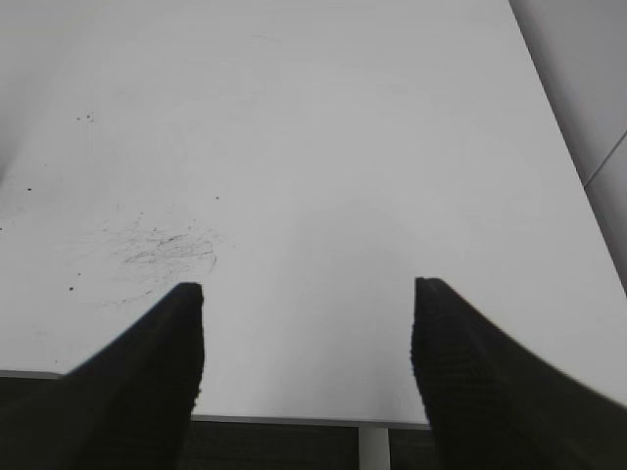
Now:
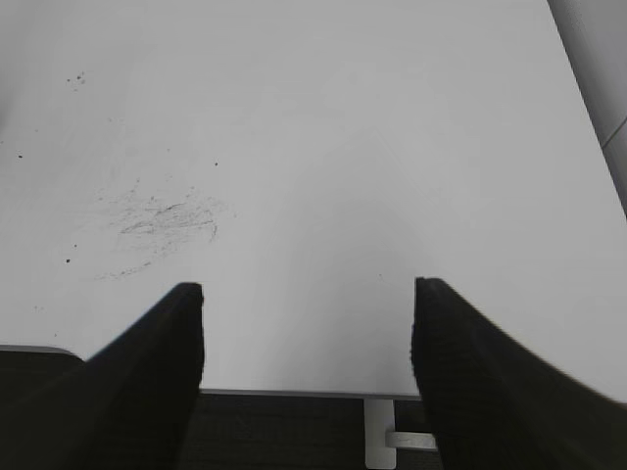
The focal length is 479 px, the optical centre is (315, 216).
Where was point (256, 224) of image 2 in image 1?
[254, 255]
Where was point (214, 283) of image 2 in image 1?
[212, 311]
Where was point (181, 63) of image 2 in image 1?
[186, 104]
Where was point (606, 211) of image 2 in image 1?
[590, 245]
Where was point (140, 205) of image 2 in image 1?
[143, 236]
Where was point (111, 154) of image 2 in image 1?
[116, 187]
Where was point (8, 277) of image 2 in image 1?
[12, 304]
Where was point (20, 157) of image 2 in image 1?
[28, 189]
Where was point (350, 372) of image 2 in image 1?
[345, 400]
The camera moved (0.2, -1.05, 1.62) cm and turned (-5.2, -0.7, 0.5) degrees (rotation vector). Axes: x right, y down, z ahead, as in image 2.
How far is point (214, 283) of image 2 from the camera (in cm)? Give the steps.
Match in image 1: (212, 311)
Lens distortion: small
With the camera's turn undone = (212, 311) rotated by (5.2, 0.7, -0.5) degrees = (220, 267)
Shift in y = 267 - 283 = -16 px
Pixels from centre = 267 - 216 = 51 px
Depth = (focal length · move down - pixels from centre · move ahead) / shift = (479 · (-1.05) - 51 · 1.62) / (-16) = (-502.95 - 82.62) / (-16) = -585.57 / (-16) = 36.6 cm
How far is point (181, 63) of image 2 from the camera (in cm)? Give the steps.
Match in image 1: (186, 104)
Lens distortion: small
With the camera's turn undone = (186, 104) rotated by (5.2, 0.7, -0.5) degrees = (188, 59)
Shift in x = 188 - 181 = 7 px, too small to triangulate
Depth ≈ 48.2 cm
